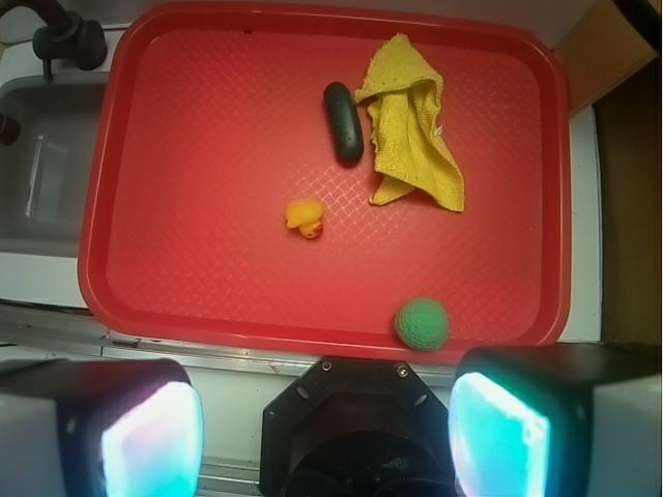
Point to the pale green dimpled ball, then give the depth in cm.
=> <423, 324>, 25.7 cm
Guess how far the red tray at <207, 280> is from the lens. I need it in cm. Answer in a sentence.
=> The red tray at <207, 280> sits about 28.8 cm away.
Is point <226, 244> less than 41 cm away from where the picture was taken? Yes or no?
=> yes
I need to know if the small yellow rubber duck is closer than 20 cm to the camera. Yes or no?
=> no
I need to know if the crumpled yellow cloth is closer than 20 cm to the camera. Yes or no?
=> no
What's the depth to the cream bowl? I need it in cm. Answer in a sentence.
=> I don't see the cream bowl anywhere in the frame.
